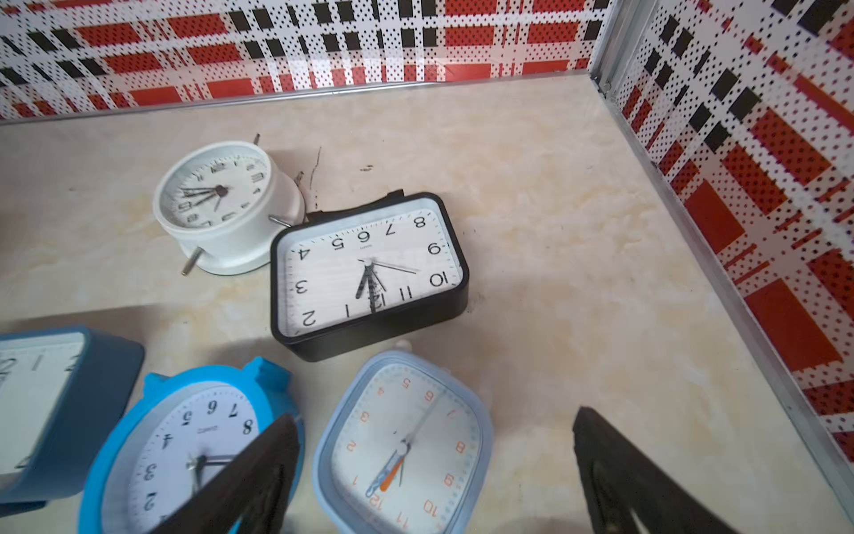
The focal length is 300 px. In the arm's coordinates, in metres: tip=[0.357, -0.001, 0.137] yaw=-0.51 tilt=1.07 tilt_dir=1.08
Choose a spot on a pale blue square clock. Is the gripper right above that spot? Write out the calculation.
Pale blue square clock: at (401, 444)
Where the gripper would land: (436, 455)
Offset right in the picture: about -0.020 m
Offset up in the picture: about 0.005 m
Picture right, in the arm's axes = (cos(yaw), sin(yaw)) = (cos(-0.51), sin(-0.51)) = (0.873, -0.488)
Picture up, in the arm's axes = (-sin(yaw), cos(yaw)) = (0.488, 0.873)
Move = offset right * picture right + offset up * picture up = -0.020 * (0.873, -0.488) + 0.005 * (0.488, 0.873) = (-0.015, 0.014) m
Target = tip + move = (0.357, -0.001) + (-0.015, 0.014) = (0.342, 0.013) m
Length of the move = sqrt((-0.015)^2 + 0.014^2) = 0.021 m
Lined up (within 0.02 m)? 0.021 >= 0.02, so no
